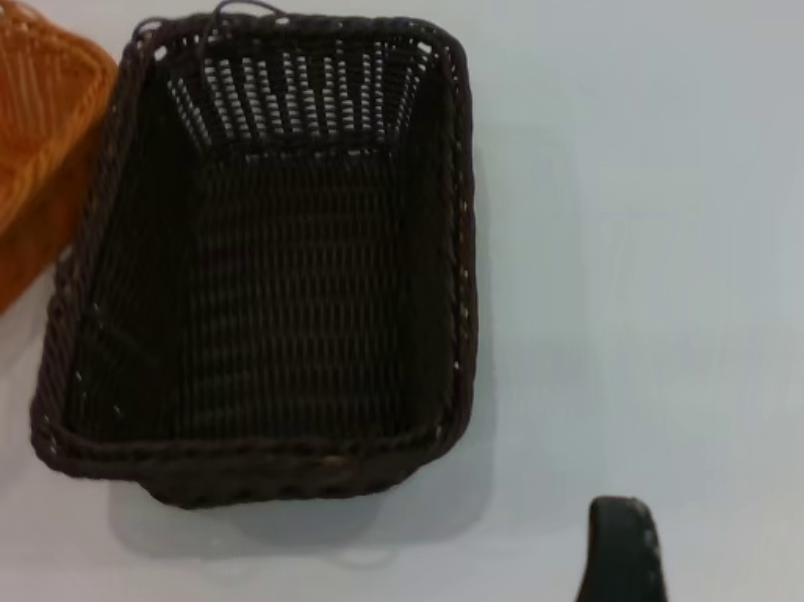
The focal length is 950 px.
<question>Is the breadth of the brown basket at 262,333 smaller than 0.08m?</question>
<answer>No</answer>
